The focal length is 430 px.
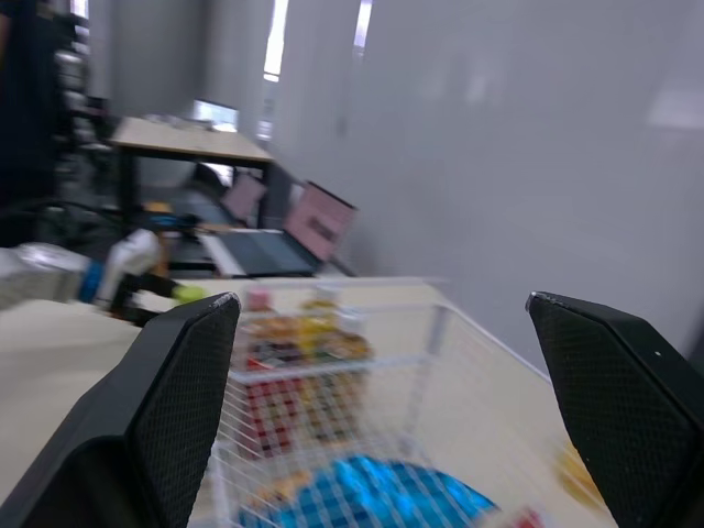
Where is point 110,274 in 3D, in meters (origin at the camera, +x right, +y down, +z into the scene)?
(-0.266, 0.011, 0.472)

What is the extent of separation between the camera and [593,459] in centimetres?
7.7

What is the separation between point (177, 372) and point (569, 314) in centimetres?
7.4

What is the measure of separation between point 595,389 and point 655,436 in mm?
14

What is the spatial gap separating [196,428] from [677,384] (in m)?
0.08

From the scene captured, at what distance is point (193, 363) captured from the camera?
72 mm

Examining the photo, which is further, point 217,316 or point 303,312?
point 303,312

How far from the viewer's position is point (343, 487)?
297mm

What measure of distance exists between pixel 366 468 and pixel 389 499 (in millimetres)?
28

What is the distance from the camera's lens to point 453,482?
12.56 inches

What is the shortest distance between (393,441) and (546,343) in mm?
430

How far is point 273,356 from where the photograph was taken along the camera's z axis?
40.6cm

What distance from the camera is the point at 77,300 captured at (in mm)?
469

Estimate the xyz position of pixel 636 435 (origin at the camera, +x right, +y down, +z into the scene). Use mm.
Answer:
(45, 27, 66)

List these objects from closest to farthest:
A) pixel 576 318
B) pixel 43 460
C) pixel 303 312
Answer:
pixel 43 460, pixel 576 318, pixel 303 312

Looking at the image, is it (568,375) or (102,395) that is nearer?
(102,395)

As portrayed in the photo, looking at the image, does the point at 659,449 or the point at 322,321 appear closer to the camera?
the point at 659,449

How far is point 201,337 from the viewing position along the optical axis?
0.08 m

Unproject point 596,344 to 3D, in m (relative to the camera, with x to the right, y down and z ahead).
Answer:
(0.044, 0.014, 0.076)

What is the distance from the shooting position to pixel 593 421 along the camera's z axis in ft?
0.25

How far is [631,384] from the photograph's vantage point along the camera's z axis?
67 millimetres

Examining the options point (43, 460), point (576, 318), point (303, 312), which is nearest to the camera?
point (43, 460)

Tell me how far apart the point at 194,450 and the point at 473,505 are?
30.2 cm
